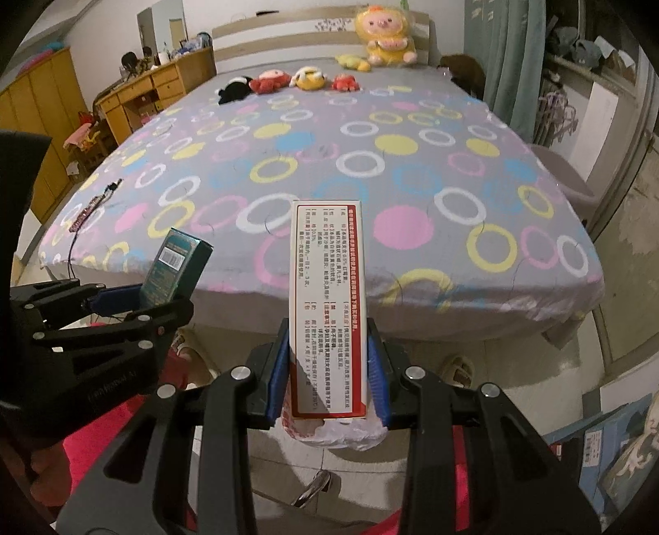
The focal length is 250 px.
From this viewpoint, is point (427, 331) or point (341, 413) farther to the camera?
point (427, 331)

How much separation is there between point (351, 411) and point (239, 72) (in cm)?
233.0

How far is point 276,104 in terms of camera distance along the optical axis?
2.724 ft

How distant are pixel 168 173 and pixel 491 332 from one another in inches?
34.53

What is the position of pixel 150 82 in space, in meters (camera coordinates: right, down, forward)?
(-1.500, -1.527, 1.293)

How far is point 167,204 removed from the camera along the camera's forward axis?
18.74 inches

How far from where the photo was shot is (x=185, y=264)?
0.146 m

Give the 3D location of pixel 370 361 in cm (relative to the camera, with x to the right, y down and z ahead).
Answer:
(1.7, 4.0, 10.0)

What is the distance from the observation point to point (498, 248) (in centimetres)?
35.4

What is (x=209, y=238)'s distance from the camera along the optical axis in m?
0.398

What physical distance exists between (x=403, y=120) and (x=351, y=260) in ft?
2.449

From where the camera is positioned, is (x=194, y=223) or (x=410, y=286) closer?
(x=410, y=286)

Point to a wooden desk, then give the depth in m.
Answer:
(152, 86), 1.322 m

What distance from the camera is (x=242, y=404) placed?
0.068m

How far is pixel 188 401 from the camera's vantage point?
0.215 feet

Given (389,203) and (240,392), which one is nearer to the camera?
(240,392)

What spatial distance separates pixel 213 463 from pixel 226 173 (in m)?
0.589

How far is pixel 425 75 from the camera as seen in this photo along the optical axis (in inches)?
46.06
